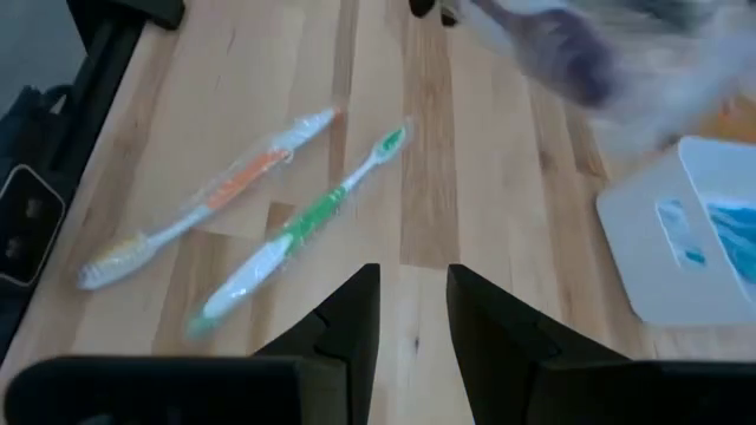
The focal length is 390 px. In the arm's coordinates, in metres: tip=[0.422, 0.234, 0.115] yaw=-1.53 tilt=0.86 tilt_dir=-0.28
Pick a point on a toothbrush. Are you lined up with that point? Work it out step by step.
Toothbrush: at (119, 261)
Going straight down, the gripper lands at: (320, 336)
Gap right in the picture ≈ -0.107 m
Gap up in the picture ≈ 0.031 m
Picture right, in the arm's axes = (cos(yaw), sin(yaw)) = (cos(-1.53), sin(-1.53)) = (0.041, -0.999)
Picture up, in the arm's axes = (-sin(yaw), cos(yaw)) = (0.999, 0.041)
Move = gap right × picture right + gap up × picture up = -0.107 × (0.041, -0.999) + 0.031 × (0.999, 0.041) = (0.027, 0.108) m
Goal = tip + move = (0.422, 0.234) + (0.027, 0.108) = (0.449, 0.342) m
Length of the move = √(0.027² + 0.108²) = 0.111 m
Lined up (within 0.02 m)? 0.111 ≥ 0.02, so no
